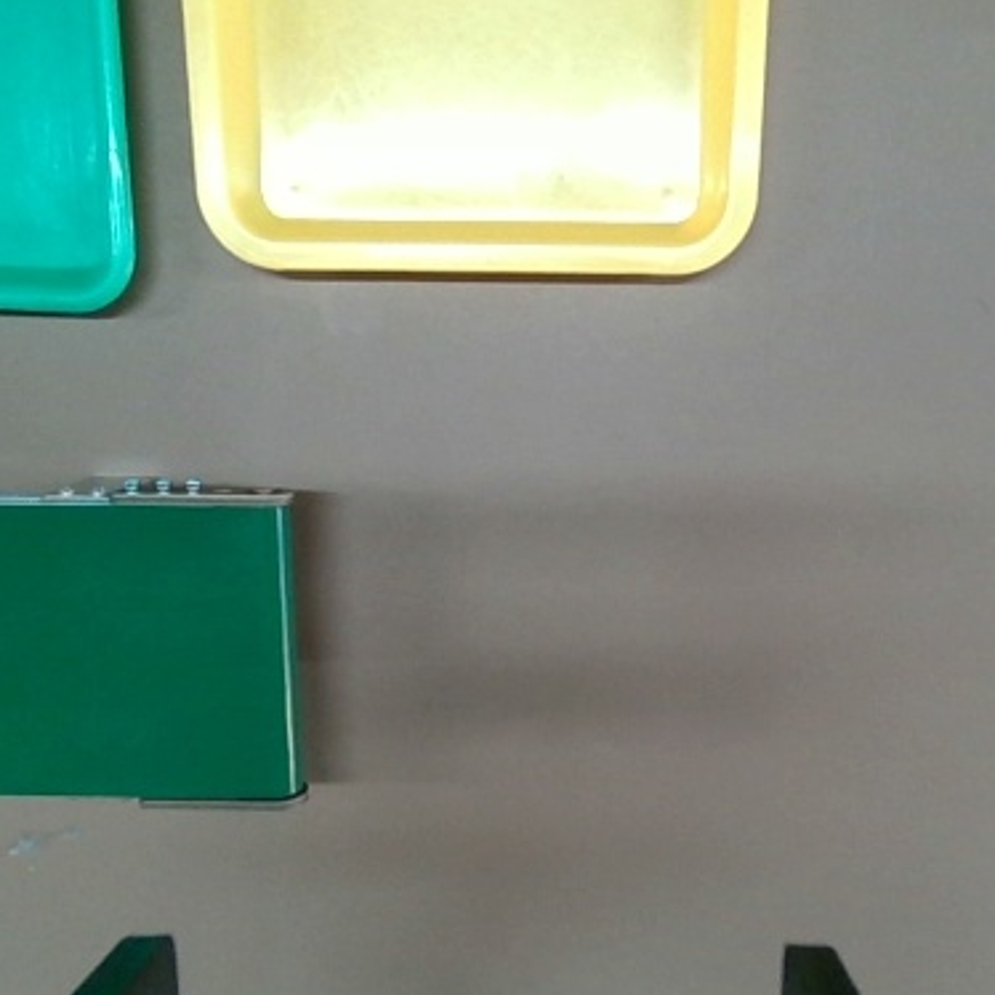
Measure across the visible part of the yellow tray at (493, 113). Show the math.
True size ~ 26.6 cm
Edge pixels: (192, 114), (759, 114)
Apparent size = 759 - 192 = 567 px
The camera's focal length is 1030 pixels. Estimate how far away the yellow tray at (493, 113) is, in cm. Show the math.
Distance = focal length * true size / apparent size = 1030 * 26.6 / 567 = 48.3 cm
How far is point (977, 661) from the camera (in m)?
0.58
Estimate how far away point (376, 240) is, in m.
0.50
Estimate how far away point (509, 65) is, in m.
0.49
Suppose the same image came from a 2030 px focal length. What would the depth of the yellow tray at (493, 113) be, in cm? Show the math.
Distance = focal length * true size / apparent size = 2030 * 26.6 / 567 = 95.2 cm
